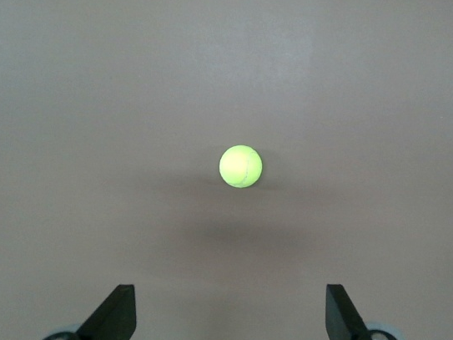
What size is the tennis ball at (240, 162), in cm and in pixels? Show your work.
True span ≈ 6.5 cm
Endpoints: (240, 145), (240, 187)
Apparent span = 187 - 145 = 42 px
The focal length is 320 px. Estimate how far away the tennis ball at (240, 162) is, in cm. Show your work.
Depth = focal length × true span / apparent span = 320 × 6.5 / 42 = 49.5 cm
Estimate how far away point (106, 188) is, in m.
0.55
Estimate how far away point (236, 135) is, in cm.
53.4
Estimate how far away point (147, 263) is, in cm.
57.4
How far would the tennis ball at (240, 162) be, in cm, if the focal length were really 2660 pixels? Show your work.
Depth = focal length × true span / apparent span = 2660 × 6.5 / 42 = 411.7 cm
